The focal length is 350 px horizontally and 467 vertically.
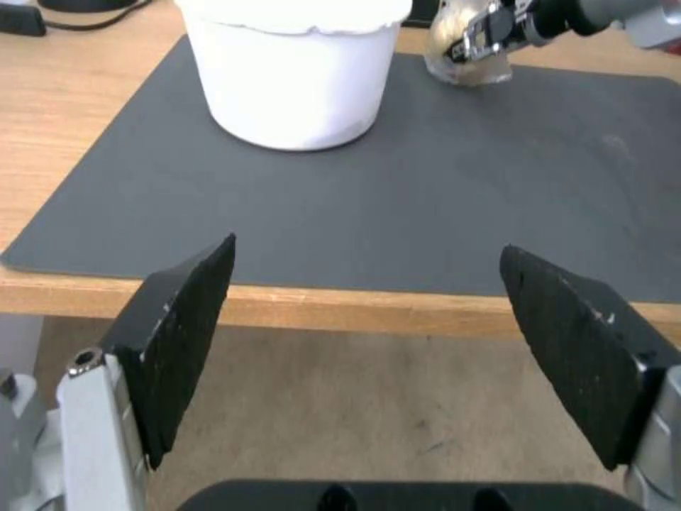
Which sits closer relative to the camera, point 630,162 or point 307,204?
point 307,204

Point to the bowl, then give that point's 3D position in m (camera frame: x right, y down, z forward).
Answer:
(294, 72), at (-0.033, -0.110, 0.275)

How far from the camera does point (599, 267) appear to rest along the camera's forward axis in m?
0.262

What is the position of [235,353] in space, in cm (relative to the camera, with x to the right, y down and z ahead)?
(-31.4, 22.2, 107.0)

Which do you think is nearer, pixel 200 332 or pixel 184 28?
pixel 200 332

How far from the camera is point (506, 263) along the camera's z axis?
0.400ft

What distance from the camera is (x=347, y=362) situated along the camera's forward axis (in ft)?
3.507

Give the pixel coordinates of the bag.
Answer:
[460, 66]

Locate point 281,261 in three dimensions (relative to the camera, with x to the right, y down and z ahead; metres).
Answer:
(-0.038, 0.002, 0.241)

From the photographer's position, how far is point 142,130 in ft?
1.079

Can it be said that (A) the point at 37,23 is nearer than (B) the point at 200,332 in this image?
No

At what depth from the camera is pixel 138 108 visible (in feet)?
1.168

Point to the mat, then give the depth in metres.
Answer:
(396,200), 0.295 metres

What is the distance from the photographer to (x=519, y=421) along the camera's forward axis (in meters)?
0.997

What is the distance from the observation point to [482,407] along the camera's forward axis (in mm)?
1012

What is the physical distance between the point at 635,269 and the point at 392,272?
19.3 cm

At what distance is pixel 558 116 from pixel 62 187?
1.713 feet

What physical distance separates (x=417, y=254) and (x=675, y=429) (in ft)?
0.619

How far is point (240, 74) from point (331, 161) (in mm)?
95

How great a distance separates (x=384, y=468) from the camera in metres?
0.890
